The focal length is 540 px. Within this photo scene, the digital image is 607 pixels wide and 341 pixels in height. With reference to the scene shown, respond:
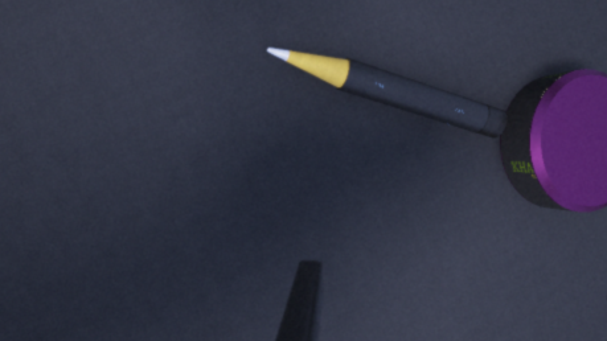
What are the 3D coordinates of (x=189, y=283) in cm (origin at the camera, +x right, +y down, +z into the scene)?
(-5.7, 5.7, 27.5)

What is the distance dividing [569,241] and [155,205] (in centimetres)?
26.3

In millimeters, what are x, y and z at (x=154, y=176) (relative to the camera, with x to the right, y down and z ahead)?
(-73, 3, 269)

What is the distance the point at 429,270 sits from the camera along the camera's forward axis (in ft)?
1.034

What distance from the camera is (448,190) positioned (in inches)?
12.51

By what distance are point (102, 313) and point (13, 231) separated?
5.5cm

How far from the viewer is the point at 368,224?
0.303 m

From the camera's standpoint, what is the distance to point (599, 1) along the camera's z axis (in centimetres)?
34.7

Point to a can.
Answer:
(571, 140)

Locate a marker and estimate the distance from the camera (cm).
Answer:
(401, 93), 28.7 cm

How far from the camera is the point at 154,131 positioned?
0.268 metres

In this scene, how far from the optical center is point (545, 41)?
33.5 centimetres

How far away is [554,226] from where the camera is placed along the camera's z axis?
1.122 ft

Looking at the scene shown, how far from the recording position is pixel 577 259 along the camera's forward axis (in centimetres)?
34.8
